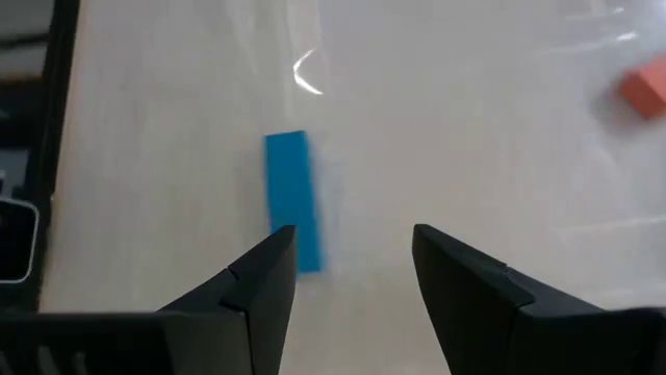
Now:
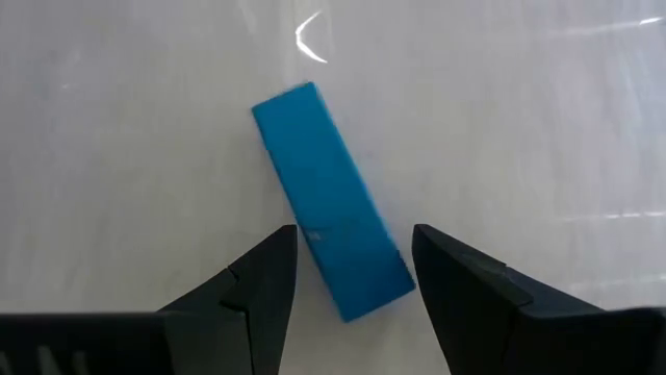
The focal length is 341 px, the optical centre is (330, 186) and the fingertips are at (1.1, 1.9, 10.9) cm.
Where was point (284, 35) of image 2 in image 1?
[284, 75]
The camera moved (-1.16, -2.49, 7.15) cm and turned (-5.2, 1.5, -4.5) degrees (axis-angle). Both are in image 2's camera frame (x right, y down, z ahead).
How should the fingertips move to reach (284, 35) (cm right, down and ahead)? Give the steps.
Same point in image 1: (284, 75)
Lens distortion: small
Corrected for the turn = (284, 75) rotated by (5.2, -1.5, 4.5) degrees = (284, 35)
Disparity in x = 284 - 284 = 0 px, too small to triangulate
Estimated depth: about 12.8 cm
Right of the camera = (x - centre x) * depth / focal length = (284 - 330) * 12.8 / 341 = -1.7 cm
Down from the camera = (y - centre y) * depth / focal length = (35 - 186) * 12.8 / 341 = -5.7 cm
From the fingertips = (right, down, depth) - fingertips = (-1.7, -5.7, 12.8) - (1.1, 1.9, 10.9) = (-2.8, -7.6, 1.9) cm
Between the fingers? no
